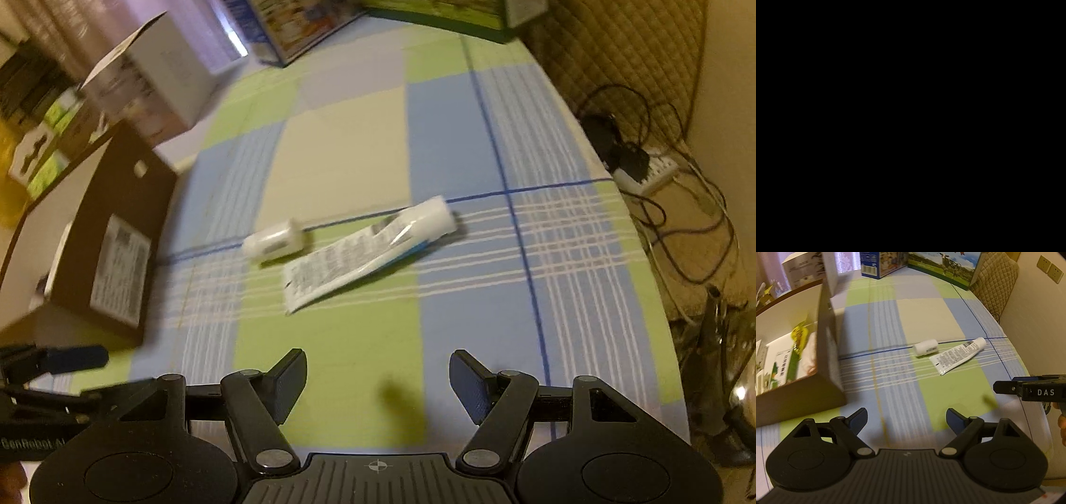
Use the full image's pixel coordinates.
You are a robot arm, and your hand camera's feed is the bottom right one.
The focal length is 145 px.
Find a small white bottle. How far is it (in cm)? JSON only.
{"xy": [926, 347], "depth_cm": 26.2}
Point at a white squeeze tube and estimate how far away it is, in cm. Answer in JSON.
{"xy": [957, 355], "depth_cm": 27.8}
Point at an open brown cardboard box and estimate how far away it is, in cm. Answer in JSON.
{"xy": [827, 348], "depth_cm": 16.7}
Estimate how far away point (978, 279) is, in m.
0.514
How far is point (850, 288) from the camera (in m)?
0.365
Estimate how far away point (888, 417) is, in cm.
21.9
